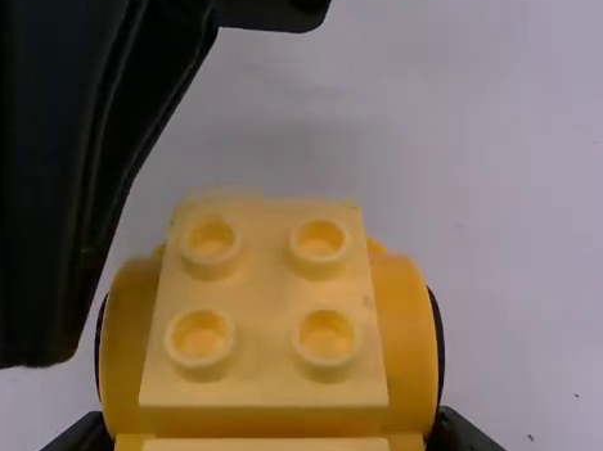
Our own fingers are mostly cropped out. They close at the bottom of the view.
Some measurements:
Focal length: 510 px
which direction should the robot hand go, and how much, to face the yellow assembly at (x=261, y=377) straight on
Use m. Number only. Positive means right and down.
Answer: -0.001, -0.028
Let me know the depth of the yellow assembly at (x=261, y=377). Use m. Number only.
Answer: 0.068
